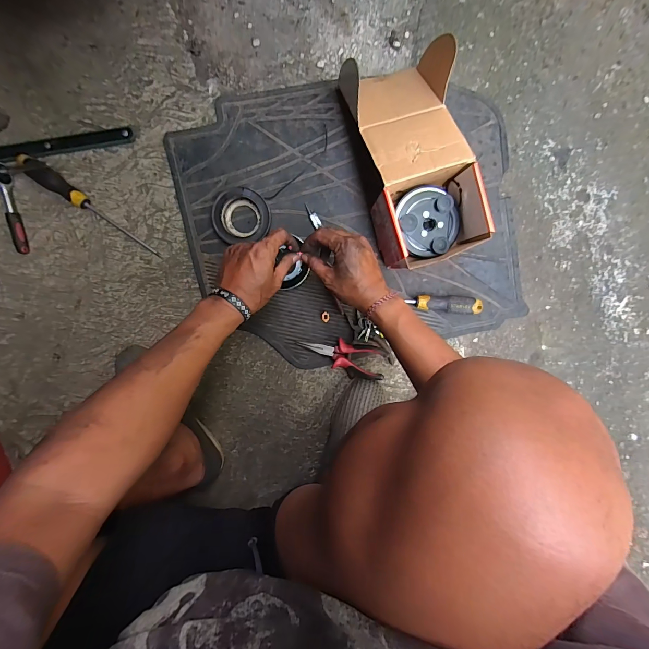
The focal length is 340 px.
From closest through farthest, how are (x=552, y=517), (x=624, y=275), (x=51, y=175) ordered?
(x=552, y=517) < (x=51, y=175) < (x=624, y=275)

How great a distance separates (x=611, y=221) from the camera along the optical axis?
0.603 metres

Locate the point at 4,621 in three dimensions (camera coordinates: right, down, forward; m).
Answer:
(-0.171, 0.159, 0.179)

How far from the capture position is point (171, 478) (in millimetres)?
503

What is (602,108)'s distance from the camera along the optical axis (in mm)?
571

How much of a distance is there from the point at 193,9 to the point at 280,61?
163mm

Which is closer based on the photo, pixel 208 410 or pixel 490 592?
pixel 490 592

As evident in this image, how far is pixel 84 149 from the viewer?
0.566 m

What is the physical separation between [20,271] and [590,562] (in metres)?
0.804

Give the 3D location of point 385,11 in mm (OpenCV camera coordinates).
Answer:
(98, -502, 539)

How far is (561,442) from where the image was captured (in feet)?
0.489

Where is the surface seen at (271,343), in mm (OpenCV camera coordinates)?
(-95, 33, 601)

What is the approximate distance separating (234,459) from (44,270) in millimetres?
473

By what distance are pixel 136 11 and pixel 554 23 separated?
67.7 centimetres

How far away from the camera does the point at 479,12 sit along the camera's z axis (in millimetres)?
541

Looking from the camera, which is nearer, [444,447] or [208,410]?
[444,447]

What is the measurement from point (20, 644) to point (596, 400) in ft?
2.728

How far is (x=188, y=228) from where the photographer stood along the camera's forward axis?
0.581 metres

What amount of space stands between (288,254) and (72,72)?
1.578 feet

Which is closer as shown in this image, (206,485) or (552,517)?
(552,517)

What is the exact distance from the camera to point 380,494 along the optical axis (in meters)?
0.186

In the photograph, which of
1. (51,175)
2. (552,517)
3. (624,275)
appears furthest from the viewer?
(624,275)

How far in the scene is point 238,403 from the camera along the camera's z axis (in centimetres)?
61.2
